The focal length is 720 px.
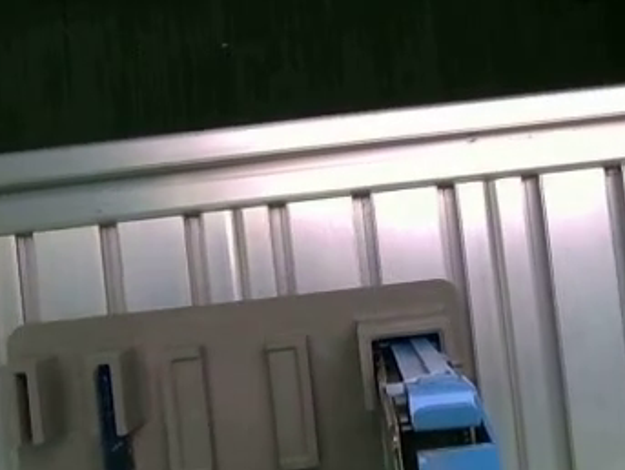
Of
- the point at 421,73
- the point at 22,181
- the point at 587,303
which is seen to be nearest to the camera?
the point at 587,303

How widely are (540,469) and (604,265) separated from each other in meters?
0.10

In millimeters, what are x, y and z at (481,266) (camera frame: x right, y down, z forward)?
(79, 15, 331)

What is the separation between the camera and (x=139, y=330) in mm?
334

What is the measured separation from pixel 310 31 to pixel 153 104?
10.82 inches

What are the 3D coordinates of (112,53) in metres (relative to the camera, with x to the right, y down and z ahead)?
(-0.317, -0.290, 1.178)

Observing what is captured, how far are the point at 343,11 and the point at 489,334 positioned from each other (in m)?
0.92

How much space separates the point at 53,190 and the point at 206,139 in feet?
0.25

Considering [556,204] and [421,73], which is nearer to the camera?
[556,204]

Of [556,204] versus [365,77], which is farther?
[365,77]

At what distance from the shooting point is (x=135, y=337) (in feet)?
1.09

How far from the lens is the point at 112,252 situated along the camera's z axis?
13.58 inches

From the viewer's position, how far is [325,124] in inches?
13.30

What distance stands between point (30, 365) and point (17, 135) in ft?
3.16

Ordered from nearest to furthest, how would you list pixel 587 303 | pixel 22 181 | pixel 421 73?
pixel 587 303
pixel 22 181
pixel 421 73

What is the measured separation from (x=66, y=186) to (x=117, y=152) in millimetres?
29

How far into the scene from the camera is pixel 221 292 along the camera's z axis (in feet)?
1.11

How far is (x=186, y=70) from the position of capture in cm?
116.7

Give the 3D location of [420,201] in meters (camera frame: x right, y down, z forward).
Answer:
(0.051, -0.016, 0.334)

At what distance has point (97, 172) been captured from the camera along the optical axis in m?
0.34

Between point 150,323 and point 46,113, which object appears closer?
point 150,323

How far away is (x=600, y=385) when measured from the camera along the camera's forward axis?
0.33m

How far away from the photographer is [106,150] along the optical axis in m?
0.34
